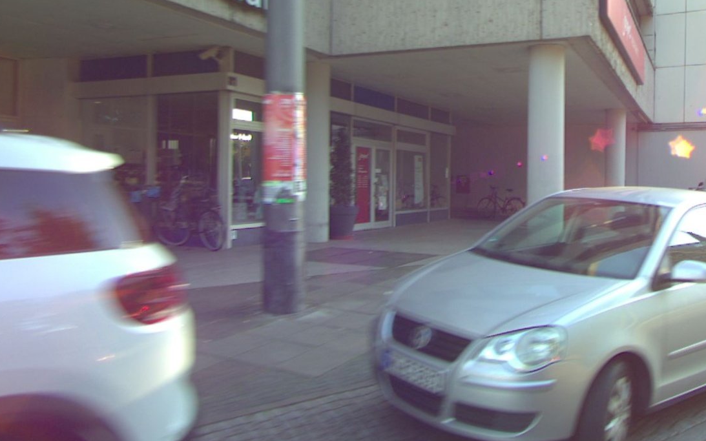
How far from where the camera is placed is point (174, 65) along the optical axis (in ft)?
39.7

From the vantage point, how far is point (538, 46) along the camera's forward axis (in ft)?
33.8

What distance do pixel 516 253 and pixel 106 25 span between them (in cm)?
826

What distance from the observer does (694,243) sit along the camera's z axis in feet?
14.8

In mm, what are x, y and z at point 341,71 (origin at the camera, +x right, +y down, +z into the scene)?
(-226, -3118, 13921)

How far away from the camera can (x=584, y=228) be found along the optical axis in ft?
17.3

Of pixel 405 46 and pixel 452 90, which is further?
pixel 452 90

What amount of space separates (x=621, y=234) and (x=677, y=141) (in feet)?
63.2

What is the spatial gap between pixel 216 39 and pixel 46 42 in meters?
3.01

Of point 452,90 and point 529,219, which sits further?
point 452,90

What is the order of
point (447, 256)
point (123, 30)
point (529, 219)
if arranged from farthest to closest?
point (123, 30)
point (529, 219)
point (447, 256)

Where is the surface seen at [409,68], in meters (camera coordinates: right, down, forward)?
(1.18, -3.03, 13.08)

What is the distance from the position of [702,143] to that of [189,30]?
1950 centimetres

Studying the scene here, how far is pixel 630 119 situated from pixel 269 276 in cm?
1993

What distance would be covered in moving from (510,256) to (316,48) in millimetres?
8101

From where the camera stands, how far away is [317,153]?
42.0 feet

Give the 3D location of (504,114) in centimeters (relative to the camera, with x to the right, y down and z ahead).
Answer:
(533, -356, 2192)

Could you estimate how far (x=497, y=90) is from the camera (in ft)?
52.9

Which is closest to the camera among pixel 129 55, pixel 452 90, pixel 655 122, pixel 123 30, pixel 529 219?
pixel 529 219

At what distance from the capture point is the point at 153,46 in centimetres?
1176

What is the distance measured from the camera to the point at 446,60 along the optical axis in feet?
39.8

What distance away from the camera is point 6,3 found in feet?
30.0

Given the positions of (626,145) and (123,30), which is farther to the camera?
(626,145)
